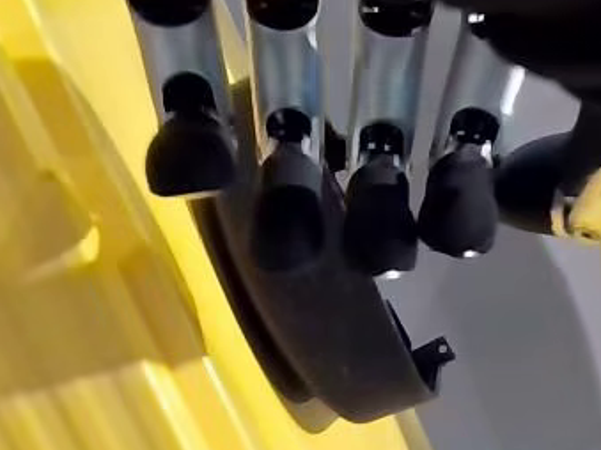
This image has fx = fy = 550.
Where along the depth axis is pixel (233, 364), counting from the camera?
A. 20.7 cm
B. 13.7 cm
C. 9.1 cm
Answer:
B
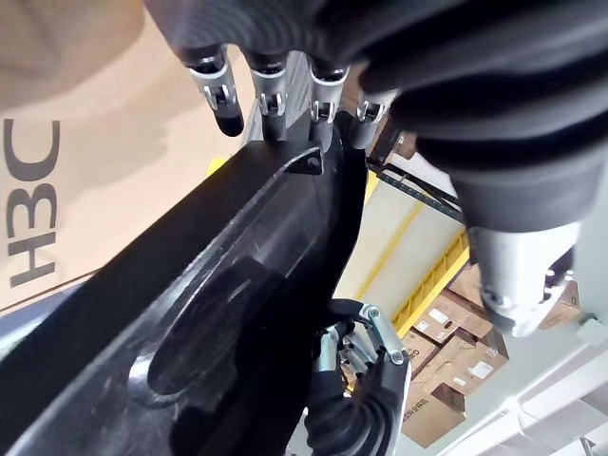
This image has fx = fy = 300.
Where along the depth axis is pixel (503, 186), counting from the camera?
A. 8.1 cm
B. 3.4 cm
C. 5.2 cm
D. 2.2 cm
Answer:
A
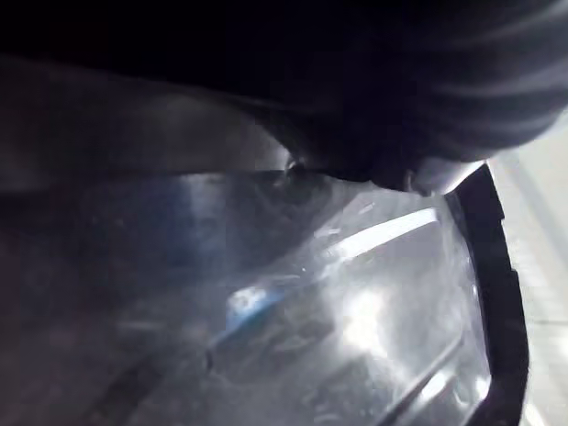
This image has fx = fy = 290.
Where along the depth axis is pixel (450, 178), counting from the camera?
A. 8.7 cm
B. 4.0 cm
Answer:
A
